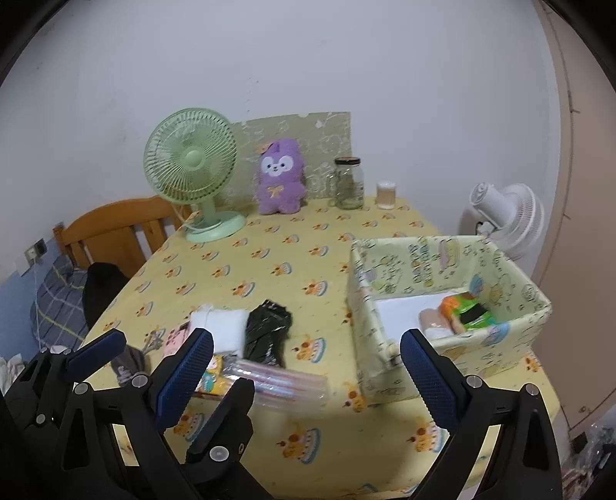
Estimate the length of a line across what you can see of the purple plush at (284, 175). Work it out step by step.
Physical span ≈ 12.0 cm
Opposite edges: (259, 176), (302, 175)
Apparent span = √((302 - 259)² + (176 - 175)²) = 43 px
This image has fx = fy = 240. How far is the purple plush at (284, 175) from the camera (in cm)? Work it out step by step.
Distance from the camera = focal length · physical span / apparent span = 240 · 12.0 / 43 = 67.0 cm
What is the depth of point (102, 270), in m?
0.655
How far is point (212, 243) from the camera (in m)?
0.543
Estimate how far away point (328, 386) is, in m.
0.224
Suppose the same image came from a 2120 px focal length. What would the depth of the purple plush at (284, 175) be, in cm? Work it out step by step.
Distance from the camera = focal length · physical span / apparent span = 2120 · 12.0 / 43 = 591.6 cm
